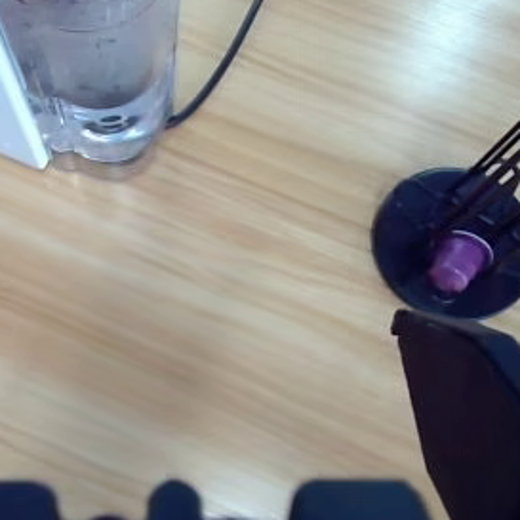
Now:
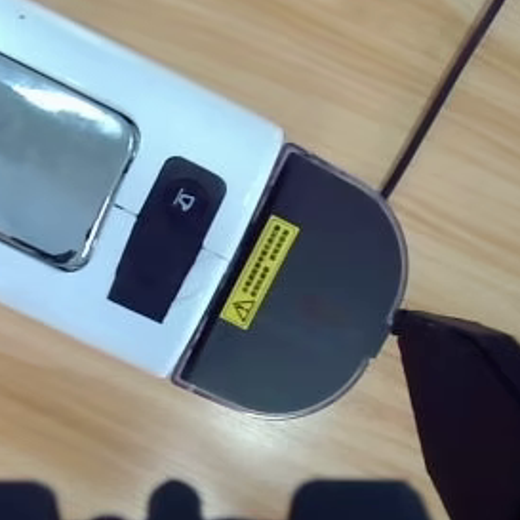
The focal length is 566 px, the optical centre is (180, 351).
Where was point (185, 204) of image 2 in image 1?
out of view
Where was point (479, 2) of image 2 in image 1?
out of view
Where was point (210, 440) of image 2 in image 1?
[81, 278]
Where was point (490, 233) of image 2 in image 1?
[335, 77]
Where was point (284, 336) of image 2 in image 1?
out of view
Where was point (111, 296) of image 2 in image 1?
out of view
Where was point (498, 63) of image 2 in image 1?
out of view
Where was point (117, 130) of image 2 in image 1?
out of view
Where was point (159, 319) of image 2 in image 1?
out of view
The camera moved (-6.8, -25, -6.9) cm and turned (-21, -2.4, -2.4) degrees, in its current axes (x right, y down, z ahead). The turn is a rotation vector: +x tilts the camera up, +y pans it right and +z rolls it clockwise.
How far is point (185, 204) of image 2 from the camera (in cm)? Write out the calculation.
Same point in image 1: out of view, so can't triangulate
Depth by eye ≈ 16.9 cm
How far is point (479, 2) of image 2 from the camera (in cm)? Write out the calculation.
Same point in image 1: out of view, so can't triangulate
Depth by eye ≈ 35.6 cm
